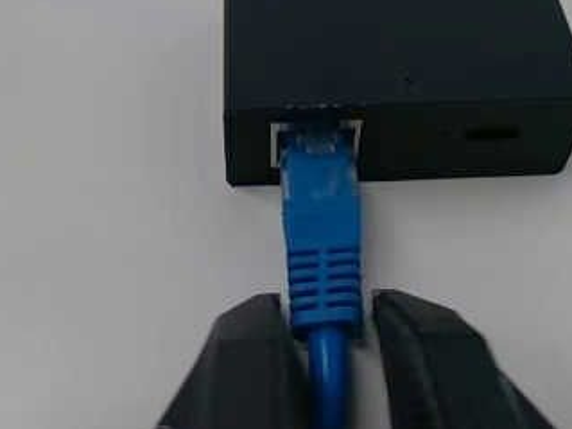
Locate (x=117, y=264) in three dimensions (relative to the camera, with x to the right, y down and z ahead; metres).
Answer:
(-0.029, 0.009, 0.121)

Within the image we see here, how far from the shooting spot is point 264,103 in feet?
0.365

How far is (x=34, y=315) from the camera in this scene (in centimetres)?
11.5

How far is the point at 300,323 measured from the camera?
0.096 metres

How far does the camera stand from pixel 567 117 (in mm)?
116

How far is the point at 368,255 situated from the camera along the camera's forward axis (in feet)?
0.397

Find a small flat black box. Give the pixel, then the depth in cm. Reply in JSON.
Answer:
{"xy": [400, 36], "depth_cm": 11.9}

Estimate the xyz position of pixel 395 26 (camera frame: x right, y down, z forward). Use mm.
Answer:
(18, -31, 121)

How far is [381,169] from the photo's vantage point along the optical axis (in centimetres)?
12.6

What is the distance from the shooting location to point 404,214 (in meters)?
0.126

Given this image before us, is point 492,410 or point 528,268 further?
point 528,268

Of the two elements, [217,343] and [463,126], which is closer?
[217,343]

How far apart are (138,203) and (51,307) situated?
25 mm

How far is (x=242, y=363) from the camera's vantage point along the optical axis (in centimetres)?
7.4

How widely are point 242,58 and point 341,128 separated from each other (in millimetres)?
20

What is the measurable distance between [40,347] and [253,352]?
0.170 feet

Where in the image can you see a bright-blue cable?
(323,245)

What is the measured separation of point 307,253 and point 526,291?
0.139 feet
